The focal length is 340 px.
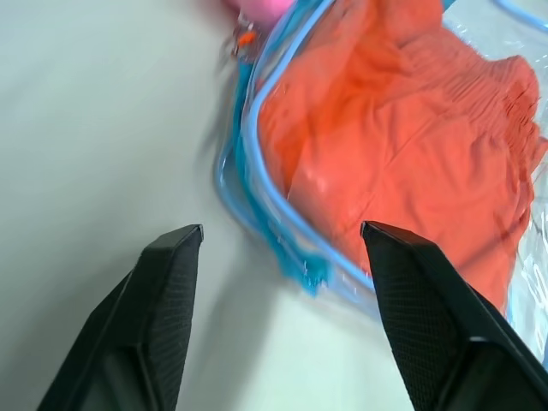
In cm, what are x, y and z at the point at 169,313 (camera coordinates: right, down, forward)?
(-2.0, 2.2, 6.9)

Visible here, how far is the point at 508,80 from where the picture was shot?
221mm

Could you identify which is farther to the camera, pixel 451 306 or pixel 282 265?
pixel 282 265

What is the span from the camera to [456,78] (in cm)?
20.2

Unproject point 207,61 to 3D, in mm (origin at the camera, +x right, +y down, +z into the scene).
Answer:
(-32, -76, 177)

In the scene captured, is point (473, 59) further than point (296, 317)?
Yes

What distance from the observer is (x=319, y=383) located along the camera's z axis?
13.2 centimetres

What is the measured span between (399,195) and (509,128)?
11.4 centimetres

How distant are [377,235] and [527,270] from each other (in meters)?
0.174

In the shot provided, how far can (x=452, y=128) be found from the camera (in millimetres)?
178

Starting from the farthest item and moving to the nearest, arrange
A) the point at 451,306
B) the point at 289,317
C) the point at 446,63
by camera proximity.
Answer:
the point at 446,63 > the point at 289,317 > the point at 451,306

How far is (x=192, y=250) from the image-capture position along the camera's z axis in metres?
0.090

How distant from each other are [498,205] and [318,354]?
5.01 inches

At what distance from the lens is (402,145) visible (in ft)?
0.516

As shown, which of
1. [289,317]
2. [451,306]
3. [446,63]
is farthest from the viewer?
[446,63]

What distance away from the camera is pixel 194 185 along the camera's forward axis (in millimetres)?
146

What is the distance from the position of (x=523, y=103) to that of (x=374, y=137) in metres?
0.144

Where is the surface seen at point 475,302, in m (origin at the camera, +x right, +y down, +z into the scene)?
(0.038, 0.018, 0.062)

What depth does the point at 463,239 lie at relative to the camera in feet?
0.535

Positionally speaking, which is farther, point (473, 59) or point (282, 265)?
point (473, 59)

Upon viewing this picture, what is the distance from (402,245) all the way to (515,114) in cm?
19.5

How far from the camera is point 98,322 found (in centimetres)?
6.2

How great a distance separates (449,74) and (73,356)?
8.92 inches
